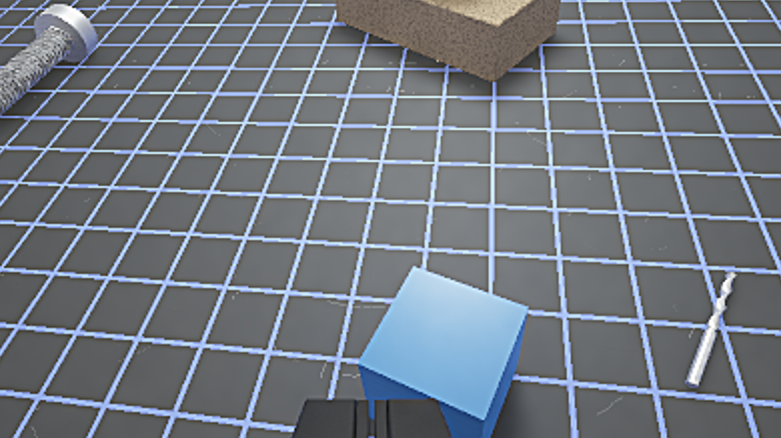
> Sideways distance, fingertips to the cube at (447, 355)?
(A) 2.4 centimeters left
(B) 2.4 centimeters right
B
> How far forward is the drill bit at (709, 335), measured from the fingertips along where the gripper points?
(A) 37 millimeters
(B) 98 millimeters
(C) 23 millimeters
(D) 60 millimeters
B
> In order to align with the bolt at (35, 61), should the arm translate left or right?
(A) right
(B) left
B
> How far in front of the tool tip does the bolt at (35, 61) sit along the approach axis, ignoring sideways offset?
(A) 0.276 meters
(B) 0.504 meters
A
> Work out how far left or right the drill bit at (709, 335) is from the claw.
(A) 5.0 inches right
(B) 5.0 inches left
A
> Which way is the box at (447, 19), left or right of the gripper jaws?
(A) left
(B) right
B
